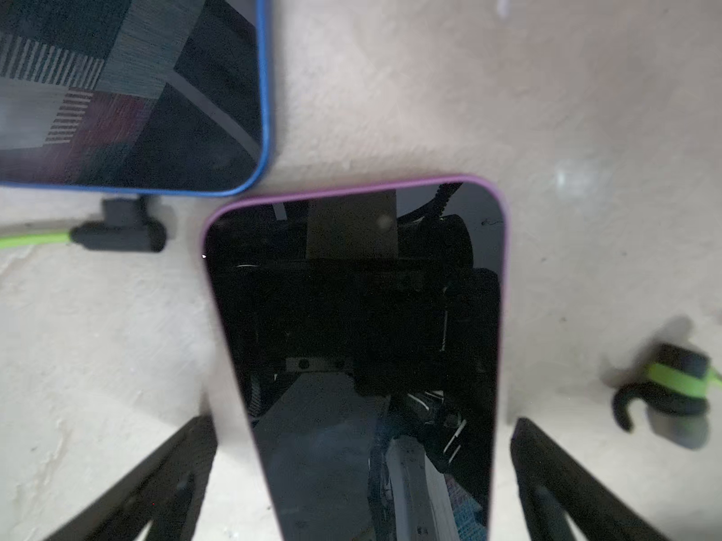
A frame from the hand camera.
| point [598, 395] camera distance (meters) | 0.096 |
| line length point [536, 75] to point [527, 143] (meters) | 0.014 |
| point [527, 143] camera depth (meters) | 0.071 |
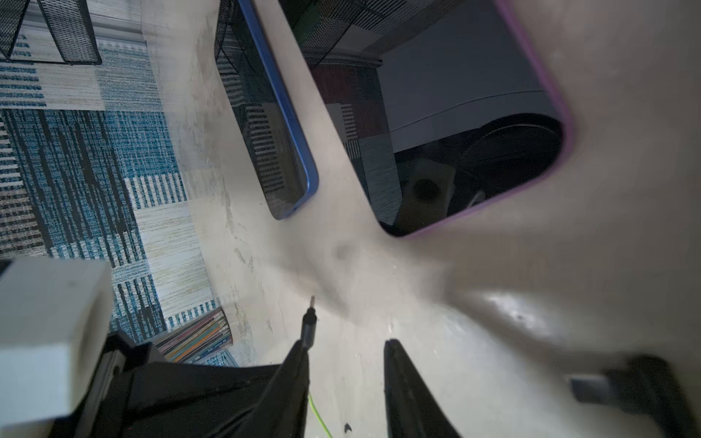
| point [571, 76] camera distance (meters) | 0.062 |
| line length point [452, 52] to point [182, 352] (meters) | 0.599 |
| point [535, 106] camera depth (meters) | 0.064 |
